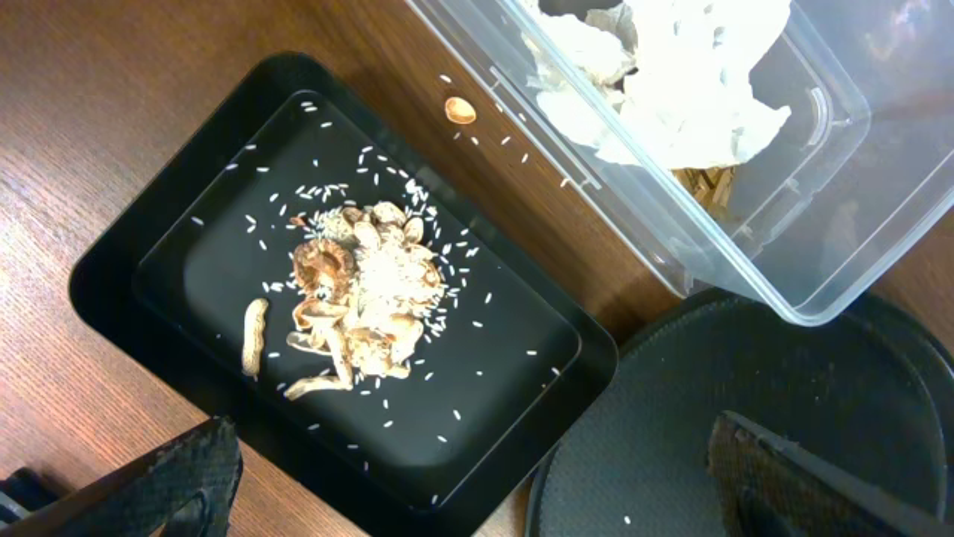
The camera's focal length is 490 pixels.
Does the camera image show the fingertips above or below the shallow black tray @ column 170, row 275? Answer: below
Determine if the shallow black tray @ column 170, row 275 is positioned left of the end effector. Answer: yes
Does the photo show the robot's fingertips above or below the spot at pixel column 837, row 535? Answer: above
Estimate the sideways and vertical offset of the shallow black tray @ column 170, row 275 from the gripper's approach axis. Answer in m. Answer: 0.189 meters to the left, 0.060 meters down
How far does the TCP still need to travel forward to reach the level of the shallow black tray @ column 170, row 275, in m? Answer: roughly 0.193 meters
